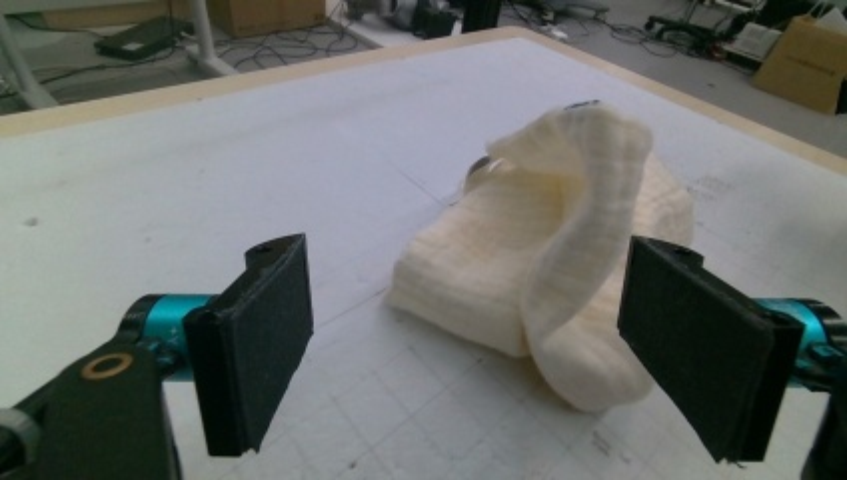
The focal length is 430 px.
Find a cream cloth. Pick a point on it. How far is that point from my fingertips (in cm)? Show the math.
Where the fingertips would meet: at (463, 264), depth ≈ 11.2 cm
Cream cloth: at (510, 273), depth ≈ 17.9 cm
Forward = object depth - fingertip depth = 17.9 - 11.2 = 6.7 cm
Right of the fingertips ≈ 2.6 cm
Down from the fingertips ≈ 0.8 cm
Distance = √(forward² + right² + down²) = √(6.7² + 2.6² + 0.8²) = 7.2 cm
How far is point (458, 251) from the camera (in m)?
0.190
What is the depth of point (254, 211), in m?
0.241
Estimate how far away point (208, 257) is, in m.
0.212
